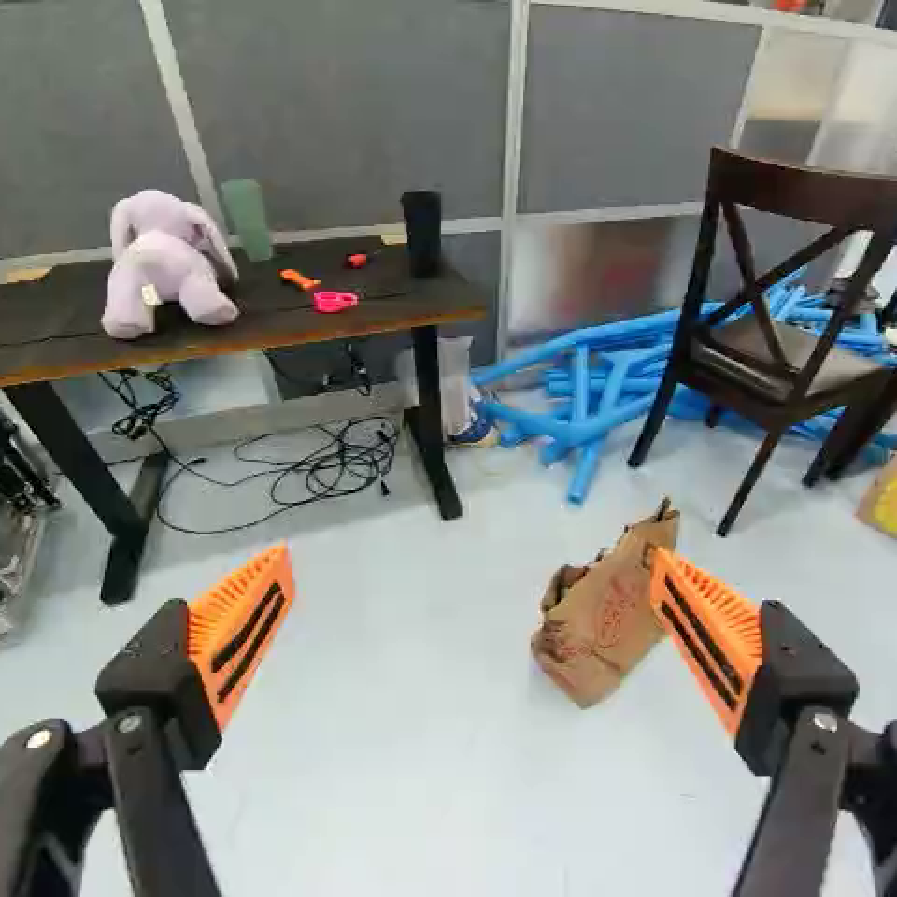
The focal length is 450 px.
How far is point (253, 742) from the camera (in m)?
0.90
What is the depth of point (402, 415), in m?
1.76
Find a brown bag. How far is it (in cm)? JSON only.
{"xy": [598, 626], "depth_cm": 88.9}
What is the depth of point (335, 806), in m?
0.82
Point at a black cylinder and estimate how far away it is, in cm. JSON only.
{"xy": [421, 204], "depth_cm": 97.1}
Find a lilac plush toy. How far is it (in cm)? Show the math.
Location: (163, 234)
Edge pixels: (114, 266), (231, 261)
Size in pixels = √((231 − 114)² + (266 − 261)²) = 117 px
Physical size ≈ 22.0 cm
Distance from the camera = focal length × physical size ÷ size in pixels = 450 × 22.0 ÷ 117 = 84.6 cm
